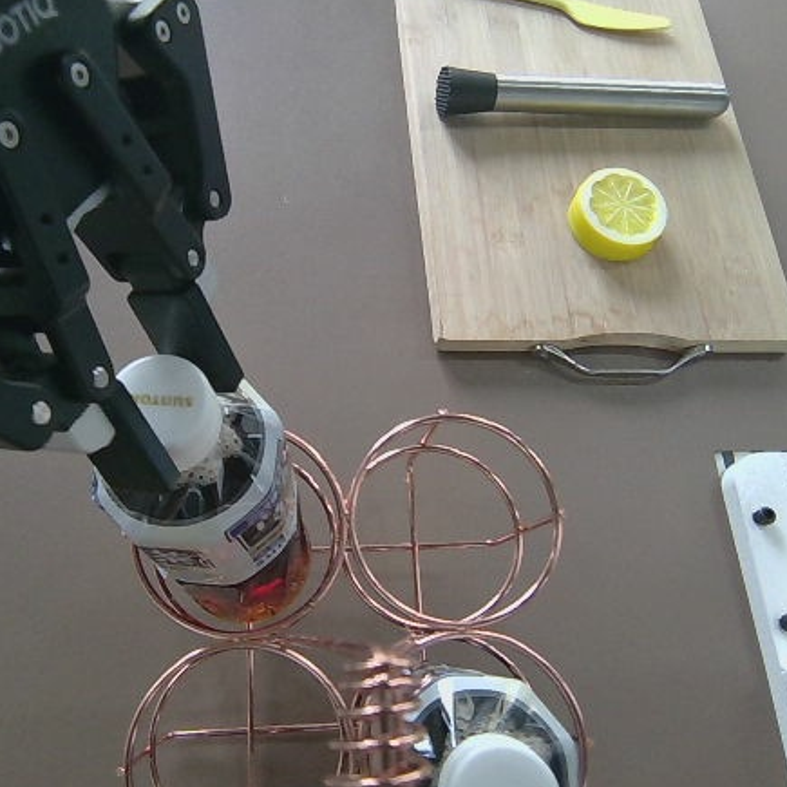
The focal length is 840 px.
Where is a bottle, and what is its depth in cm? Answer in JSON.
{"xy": [221, 534], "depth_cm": 27.0}
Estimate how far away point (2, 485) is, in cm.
46.3
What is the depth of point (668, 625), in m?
0.47
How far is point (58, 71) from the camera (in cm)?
15.0
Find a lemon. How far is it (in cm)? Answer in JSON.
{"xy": [619, 205], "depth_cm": 54.4}
